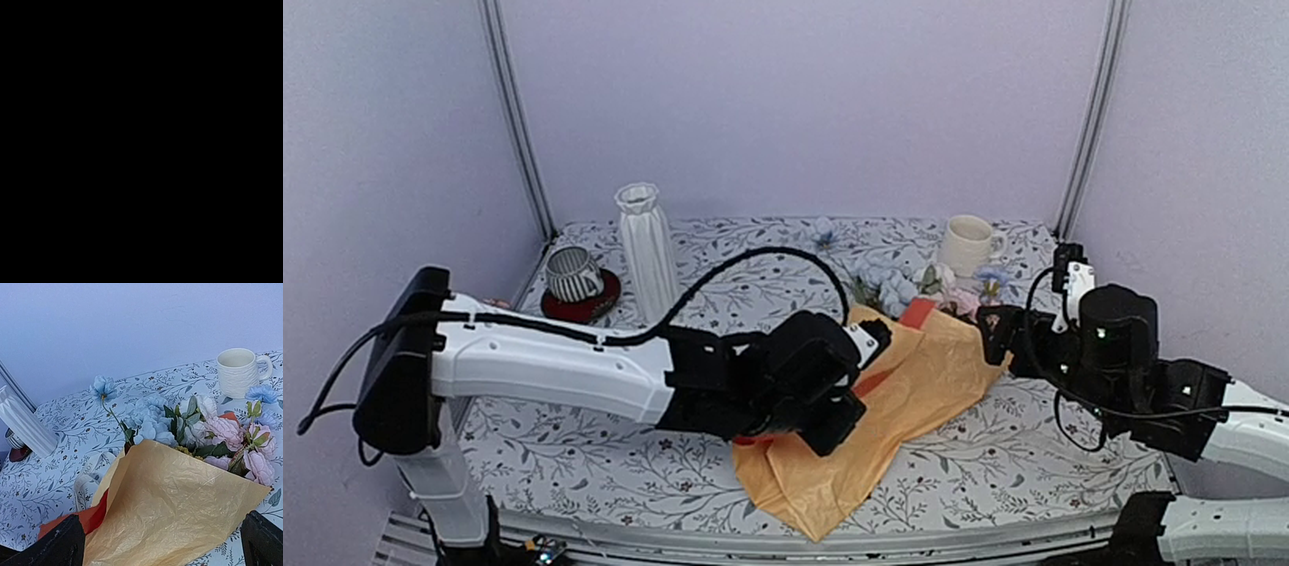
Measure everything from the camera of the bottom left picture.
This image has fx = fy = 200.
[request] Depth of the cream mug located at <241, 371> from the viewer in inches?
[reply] Approx. 14.3 inches
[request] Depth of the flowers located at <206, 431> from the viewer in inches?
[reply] Approx. 12.5 inches
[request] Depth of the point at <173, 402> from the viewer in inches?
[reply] Approx. 19.7 inches
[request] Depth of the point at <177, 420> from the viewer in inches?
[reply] Approx. 14.6 inches
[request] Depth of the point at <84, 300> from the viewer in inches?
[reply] Approx. 20.1 inches
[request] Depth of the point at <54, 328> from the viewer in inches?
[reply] Approx. 23.4 inches
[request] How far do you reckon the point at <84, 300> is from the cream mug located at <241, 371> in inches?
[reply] Approx. 19.0 inches
